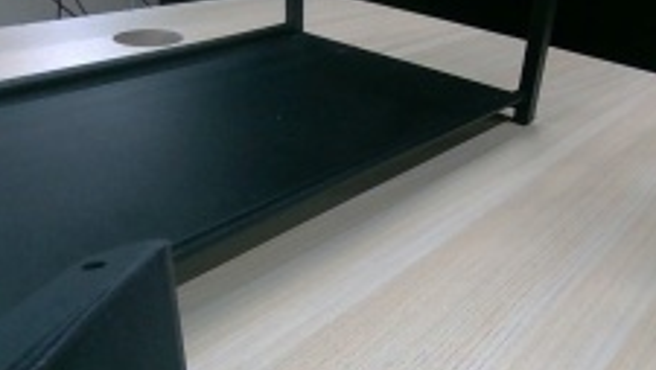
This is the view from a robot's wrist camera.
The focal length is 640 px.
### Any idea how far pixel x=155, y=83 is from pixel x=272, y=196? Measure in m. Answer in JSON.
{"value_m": 0.158}

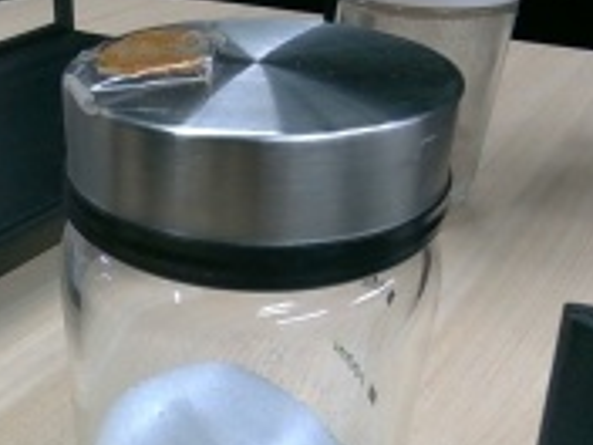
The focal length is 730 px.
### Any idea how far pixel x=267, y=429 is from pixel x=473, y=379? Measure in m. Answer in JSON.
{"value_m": 0.142}

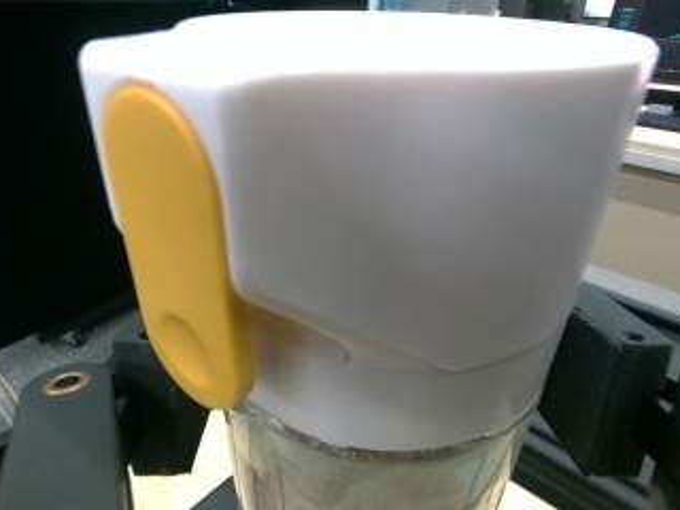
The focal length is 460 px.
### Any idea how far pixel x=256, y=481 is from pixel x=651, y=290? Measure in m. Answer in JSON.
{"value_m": 1.779}

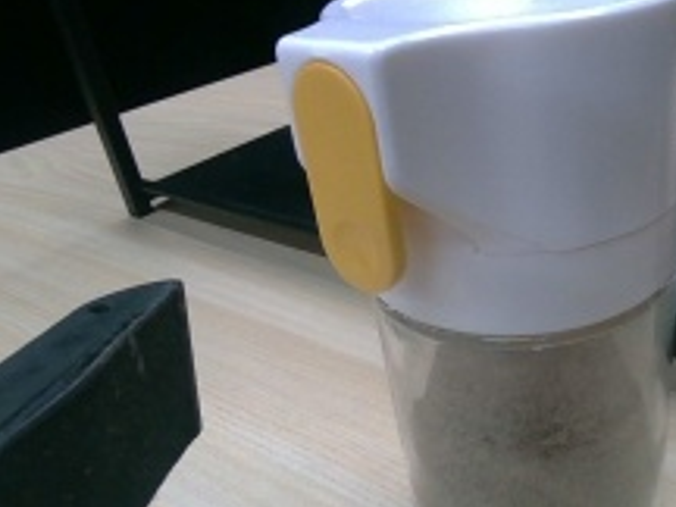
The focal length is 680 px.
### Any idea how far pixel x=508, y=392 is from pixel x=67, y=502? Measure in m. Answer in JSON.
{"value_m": 0.078}

